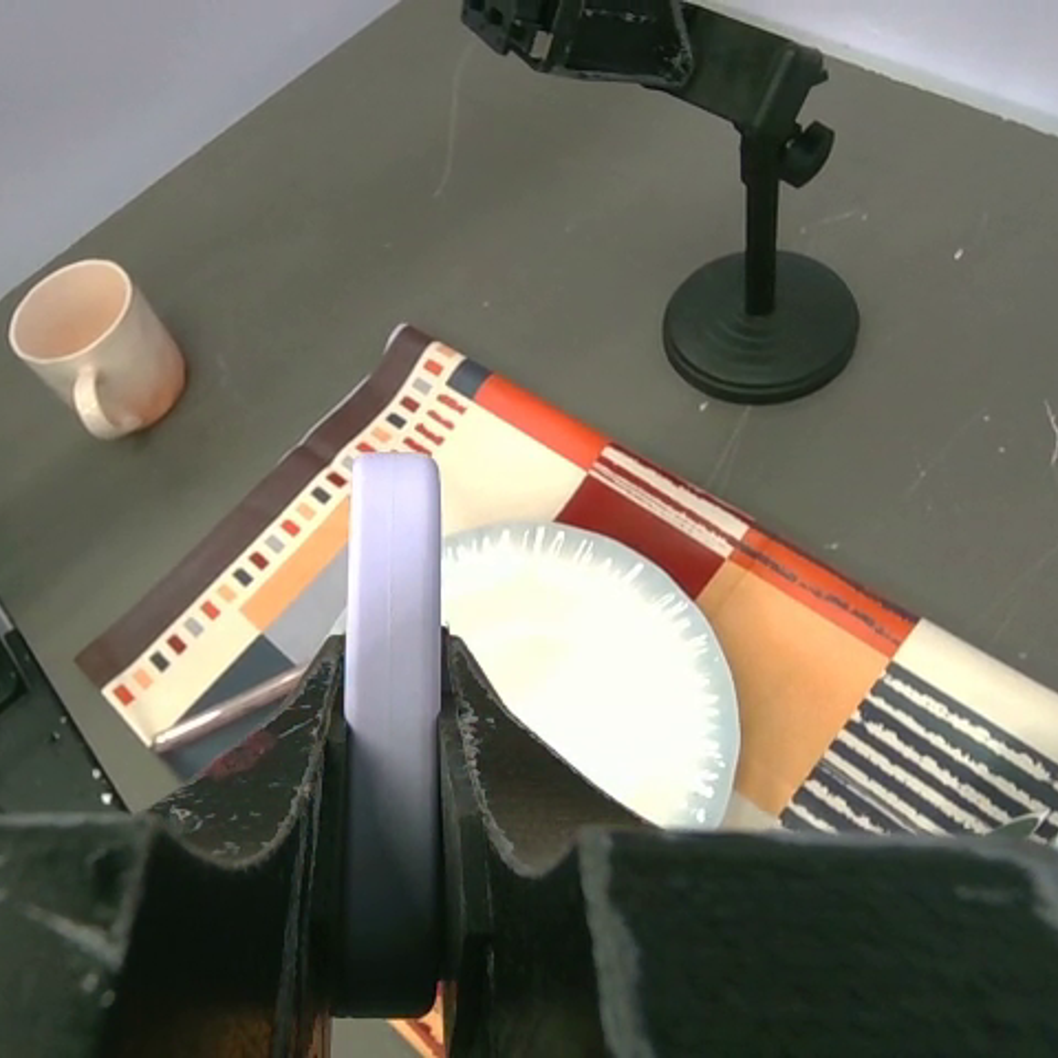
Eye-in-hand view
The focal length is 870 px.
The real-world width of the pink mug is close to 8 cm.
The real-world length of the pink mug comes to approximately 12 cm.
